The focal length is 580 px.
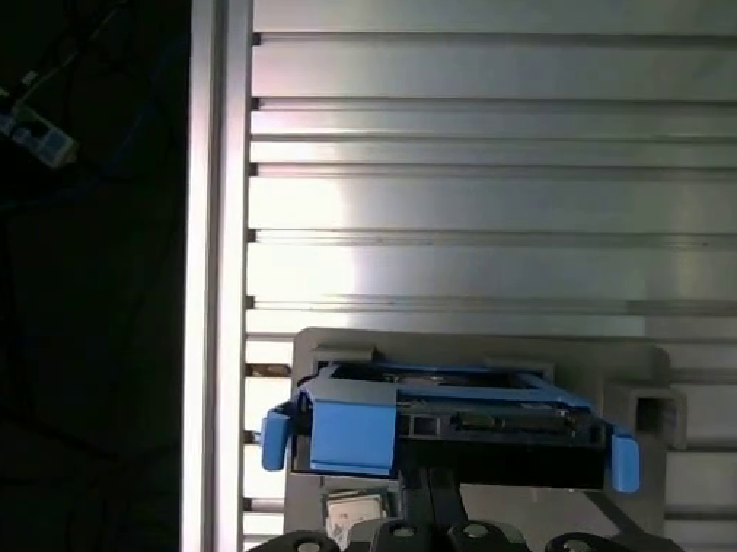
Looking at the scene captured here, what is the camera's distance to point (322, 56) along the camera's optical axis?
1.133 ft

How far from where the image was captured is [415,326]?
0.34 metres

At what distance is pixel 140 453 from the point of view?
114.5 cm

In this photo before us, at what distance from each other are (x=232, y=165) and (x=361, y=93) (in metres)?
0.09

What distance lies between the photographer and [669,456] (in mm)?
328

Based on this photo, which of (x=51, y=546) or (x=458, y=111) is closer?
(x=458, y=111)

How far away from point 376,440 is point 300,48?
0.837 ft

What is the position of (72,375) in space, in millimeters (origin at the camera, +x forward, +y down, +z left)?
(1152, 196, 585)

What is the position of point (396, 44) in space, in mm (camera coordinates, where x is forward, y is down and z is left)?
(343, -139, -17)

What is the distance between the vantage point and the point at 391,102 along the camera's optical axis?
34.3 cm

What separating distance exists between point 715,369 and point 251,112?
31.4 cm

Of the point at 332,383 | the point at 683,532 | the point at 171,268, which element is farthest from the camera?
the point at 171,268

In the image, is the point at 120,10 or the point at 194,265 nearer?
the point at 194,265

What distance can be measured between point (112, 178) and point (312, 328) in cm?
98.0

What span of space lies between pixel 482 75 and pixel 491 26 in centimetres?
3.0

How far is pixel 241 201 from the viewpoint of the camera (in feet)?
1.13

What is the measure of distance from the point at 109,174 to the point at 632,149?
1.07 metres

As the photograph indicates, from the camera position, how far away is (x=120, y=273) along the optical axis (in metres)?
1.15

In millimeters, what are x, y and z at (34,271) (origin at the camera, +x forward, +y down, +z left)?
(1160, -9, 664)

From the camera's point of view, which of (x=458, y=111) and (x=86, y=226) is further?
(x=86, y=226)

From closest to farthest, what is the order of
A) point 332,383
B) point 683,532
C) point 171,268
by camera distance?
point 332,383 < point 683,532 < point 171,268

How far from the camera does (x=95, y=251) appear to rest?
45.53 inches

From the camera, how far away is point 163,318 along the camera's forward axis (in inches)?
45.08
